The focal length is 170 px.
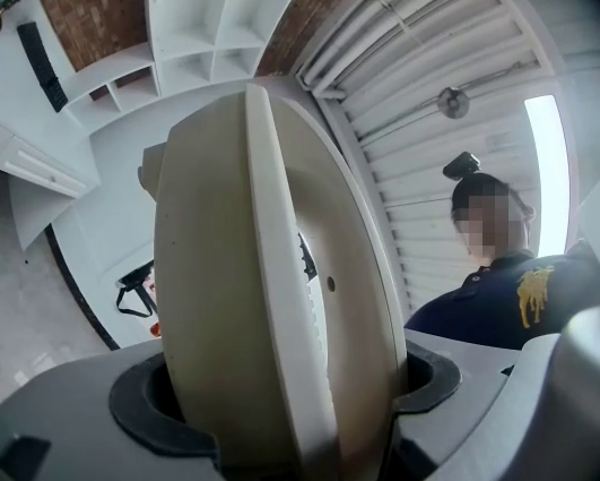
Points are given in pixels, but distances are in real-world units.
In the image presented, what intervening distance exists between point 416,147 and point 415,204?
0.564 m

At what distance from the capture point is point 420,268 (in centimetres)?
188.6

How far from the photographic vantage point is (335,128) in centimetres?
159.1

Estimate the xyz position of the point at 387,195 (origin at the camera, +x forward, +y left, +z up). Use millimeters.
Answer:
(1815, -980, 512)

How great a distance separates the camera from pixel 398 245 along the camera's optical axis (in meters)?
2.016

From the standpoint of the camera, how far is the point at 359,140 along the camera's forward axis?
67.17 inches

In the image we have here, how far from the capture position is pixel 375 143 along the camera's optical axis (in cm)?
158.8

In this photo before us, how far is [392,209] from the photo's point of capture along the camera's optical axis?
6.069ft

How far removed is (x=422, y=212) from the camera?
1578 millimetres

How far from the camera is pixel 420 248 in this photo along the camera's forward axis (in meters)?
1.777

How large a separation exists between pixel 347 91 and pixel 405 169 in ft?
3.263

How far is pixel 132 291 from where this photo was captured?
0.933 meters

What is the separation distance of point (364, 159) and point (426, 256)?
1.302m

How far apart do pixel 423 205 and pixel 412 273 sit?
0.940 metres

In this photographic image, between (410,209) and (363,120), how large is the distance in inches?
41.49

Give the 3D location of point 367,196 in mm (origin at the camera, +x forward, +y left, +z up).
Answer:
(1732, -712, 465)

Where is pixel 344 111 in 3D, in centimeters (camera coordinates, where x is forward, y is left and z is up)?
(160.9, -49.0, 139.7)

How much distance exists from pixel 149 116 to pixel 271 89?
3.696ft
